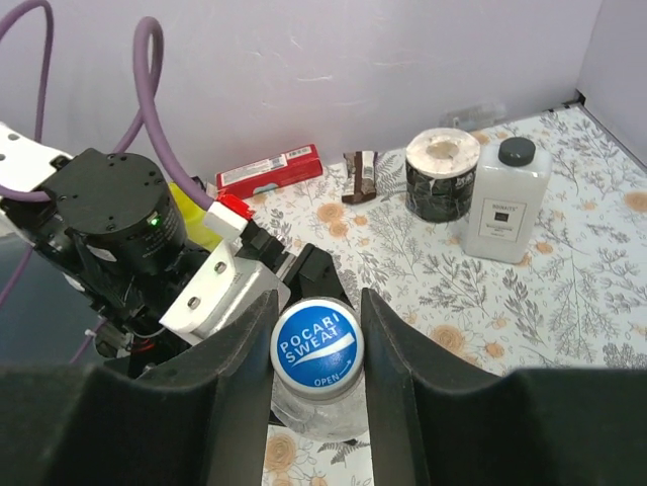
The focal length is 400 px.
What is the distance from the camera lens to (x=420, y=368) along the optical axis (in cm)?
7.7

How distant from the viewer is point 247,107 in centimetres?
67.7

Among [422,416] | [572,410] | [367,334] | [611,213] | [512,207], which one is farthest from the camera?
[611,213]

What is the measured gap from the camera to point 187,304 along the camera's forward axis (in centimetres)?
17.8

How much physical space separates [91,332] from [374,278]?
0.43 m

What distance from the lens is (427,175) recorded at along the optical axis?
53.6 cm

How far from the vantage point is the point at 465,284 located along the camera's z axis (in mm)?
532

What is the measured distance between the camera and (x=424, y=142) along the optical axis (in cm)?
56.5

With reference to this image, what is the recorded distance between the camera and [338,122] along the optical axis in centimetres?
72.5

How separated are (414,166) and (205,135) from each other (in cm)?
38.1

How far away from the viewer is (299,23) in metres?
0.59

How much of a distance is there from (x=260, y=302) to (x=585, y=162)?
68.0 centimetres

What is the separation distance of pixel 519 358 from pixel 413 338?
0.43 metres

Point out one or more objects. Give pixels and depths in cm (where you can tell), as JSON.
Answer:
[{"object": "blue cap", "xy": [314, 347], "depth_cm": 12.1}, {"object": "clear bottle", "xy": [308, 415]}]

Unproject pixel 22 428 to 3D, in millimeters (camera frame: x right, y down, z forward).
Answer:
(-24, 14, 31)

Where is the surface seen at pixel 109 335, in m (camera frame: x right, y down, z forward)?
(-0.319, 0.131, 0.586)

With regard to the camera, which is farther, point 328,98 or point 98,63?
point 328,98

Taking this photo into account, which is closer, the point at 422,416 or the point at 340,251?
the point at 422,416
